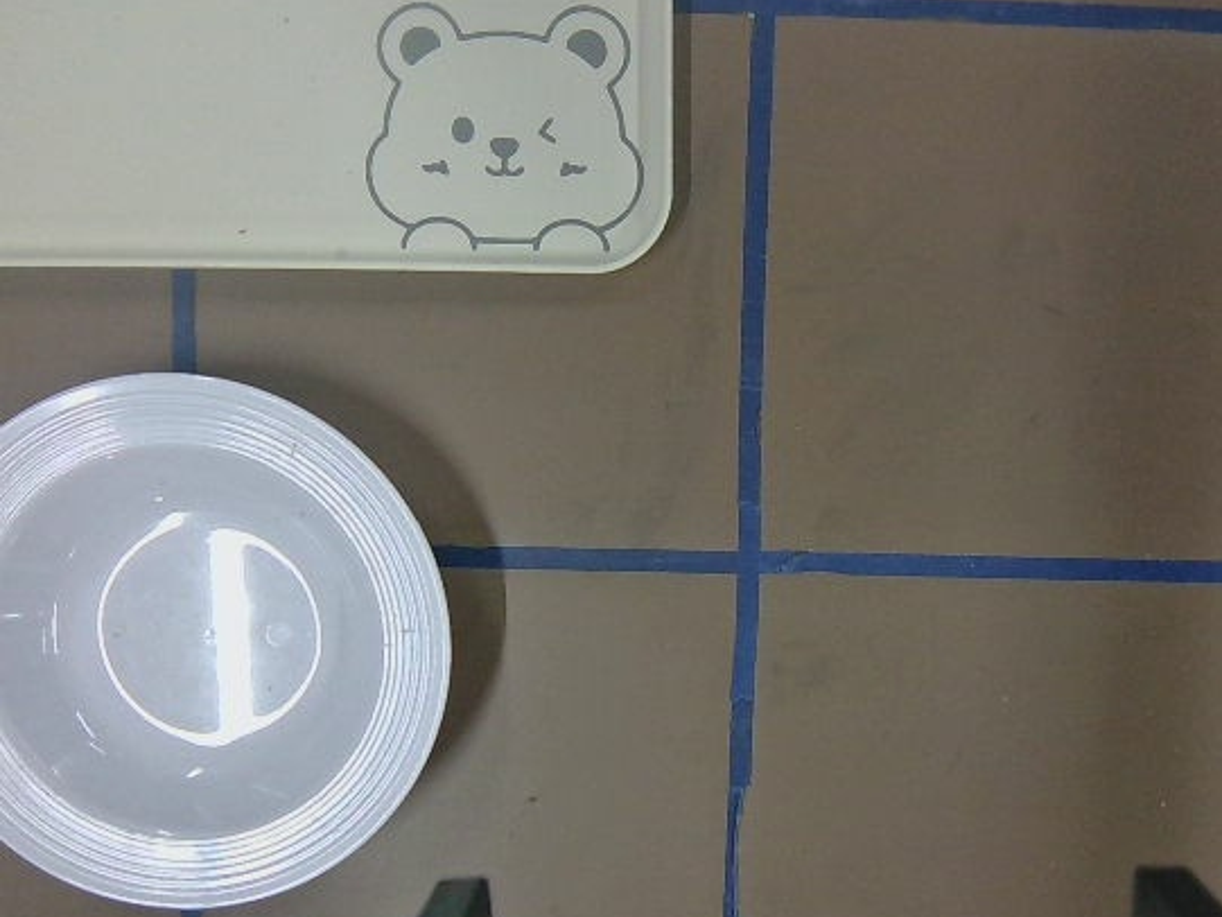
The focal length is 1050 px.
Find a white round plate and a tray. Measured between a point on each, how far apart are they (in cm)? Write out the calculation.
White round plate: at (229, 647), depth ≈ 46.0 cm
Tray: at (217, 120), depth ≈ 43.9 cm
Difference across the image ≈ 22.3 cm
Depth difference = 46.0 − 43.9 = 2.1 cm
Distance = √(difference across the image² + depth difference²) = √(22.3² + 2.1²) = 22.4 cm
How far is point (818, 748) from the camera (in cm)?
47.7
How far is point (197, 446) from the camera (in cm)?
42.9
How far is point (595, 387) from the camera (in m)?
0.458
